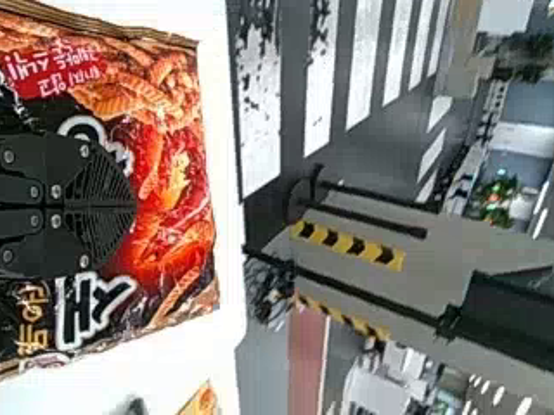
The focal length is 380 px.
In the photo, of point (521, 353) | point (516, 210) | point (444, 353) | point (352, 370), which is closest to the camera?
point (521, 353)

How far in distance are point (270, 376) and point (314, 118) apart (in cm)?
214.6

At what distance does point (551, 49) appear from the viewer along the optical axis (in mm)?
11828

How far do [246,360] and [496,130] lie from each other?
13.645m

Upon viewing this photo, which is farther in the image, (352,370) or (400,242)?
(352,370)

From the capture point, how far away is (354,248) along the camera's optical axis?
2576mm

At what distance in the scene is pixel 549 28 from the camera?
38.840 ft

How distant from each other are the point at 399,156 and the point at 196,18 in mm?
4908

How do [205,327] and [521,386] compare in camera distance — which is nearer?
[205,327]

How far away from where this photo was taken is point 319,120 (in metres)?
2.726

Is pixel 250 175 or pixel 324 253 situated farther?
pixel 324 253

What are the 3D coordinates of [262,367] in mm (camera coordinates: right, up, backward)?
(-122, -1271, -2974)

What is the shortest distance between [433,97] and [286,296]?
4.638m

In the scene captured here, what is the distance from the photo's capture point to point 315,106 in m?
2.616

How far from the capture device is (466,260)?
2.485 m

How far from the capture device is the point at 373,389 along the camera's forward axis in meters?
6.197

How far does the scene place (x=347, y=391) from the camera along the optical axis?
6.302 m

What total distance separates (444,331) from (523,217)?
12217 millimetres

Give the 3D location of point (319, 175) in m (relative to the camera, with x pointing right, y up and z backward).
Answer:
(0.321, 0.249, -2.947)

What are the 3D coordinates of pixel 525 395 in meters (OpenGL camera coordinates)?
(1.465, -1.116, -2.336)

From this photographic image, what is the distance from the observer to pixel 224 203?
2.267 feet

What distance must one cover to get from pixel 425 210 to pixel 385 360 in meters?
5.404

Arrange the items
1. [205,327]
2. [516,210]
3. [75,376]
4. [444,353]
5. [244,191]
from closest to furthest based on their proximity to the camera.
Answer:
[75,376] < [205,327] < [244,191] < [444,353] < [516,210]
